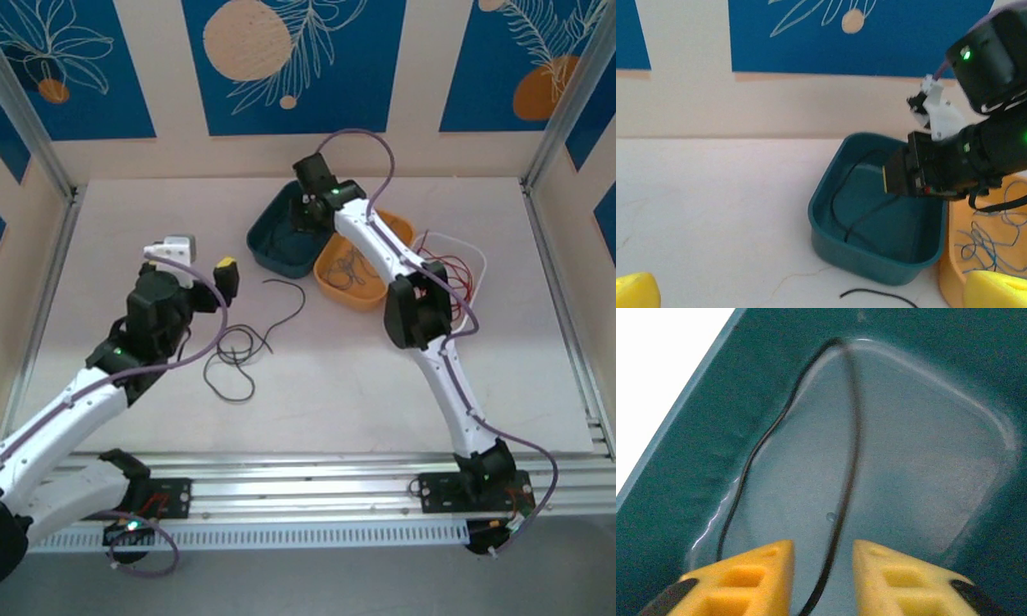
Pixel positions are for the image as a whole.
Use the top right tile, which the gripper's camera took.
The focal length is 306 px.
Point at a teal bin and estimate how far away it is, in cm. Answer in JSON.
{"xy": [867, 256], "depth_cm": 32.9}
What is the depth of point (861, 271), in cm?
36.2
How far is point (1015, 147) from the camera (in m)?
0.238
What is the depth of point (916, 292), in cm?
37.0
